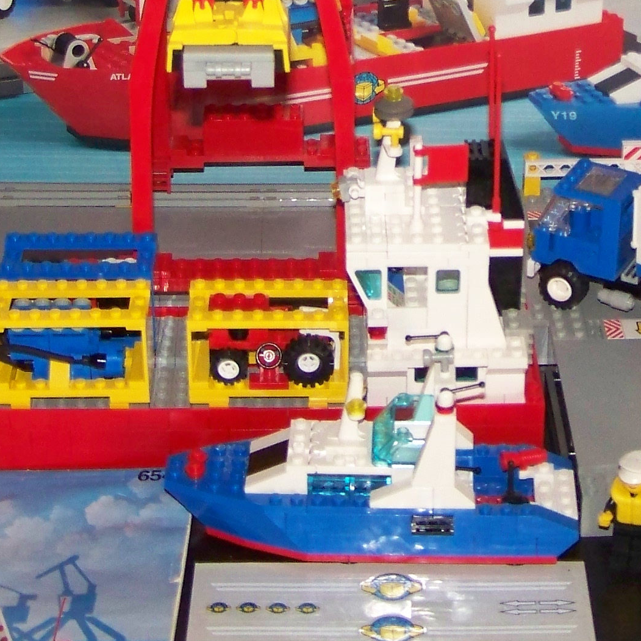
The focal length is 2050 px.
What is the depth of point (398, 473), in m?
0.769
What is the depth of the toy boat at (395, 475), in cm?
79.3
